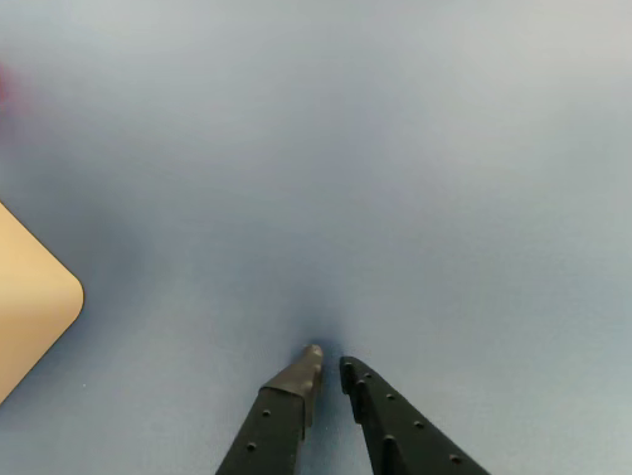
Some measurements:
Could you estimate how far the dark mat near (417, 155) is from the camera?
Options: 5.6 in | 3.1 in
5.6 in
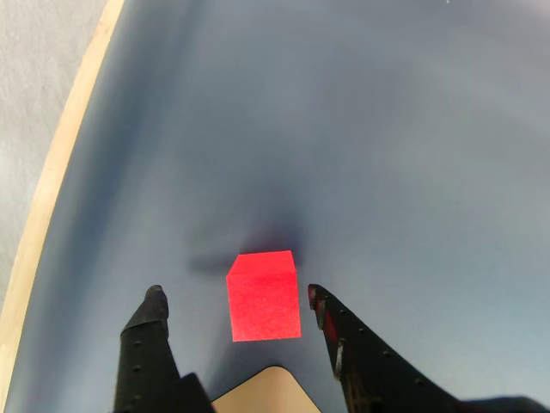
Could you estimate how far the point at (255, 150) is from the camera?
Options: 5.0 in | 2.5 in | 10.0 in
5.0 in
